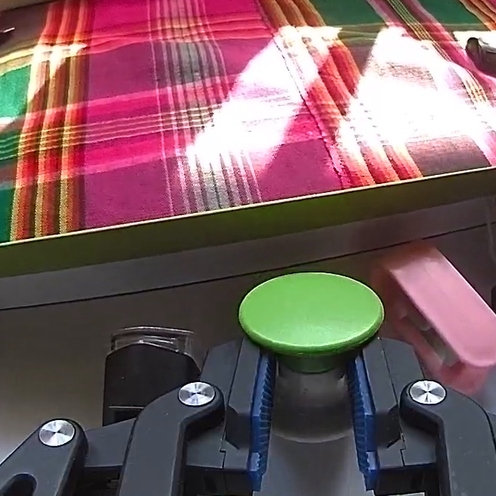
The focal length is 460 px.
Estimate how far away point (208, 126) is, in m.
0.182
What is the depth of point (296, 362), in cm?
9.5
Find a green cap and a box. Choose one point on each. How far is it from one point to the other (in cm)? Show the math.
Green cap: at (298, 314), depth: about 9.9 cm
Box: at (4, 334), depth: about 11.6 cm
Offset in the image plane: about 9.5 cm
Depth offset = 11.6 - 9.9 = 1.7 cm
Total distance = sqrt(offset in the image plane^2 + depth offset^2) = sqrt(9.5^2 + 1.7^2) = 9.7 cm
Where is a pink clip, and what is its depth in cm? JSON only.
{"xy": [450, 328], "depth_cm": 11.5}
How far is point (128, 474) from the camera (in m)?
0.057
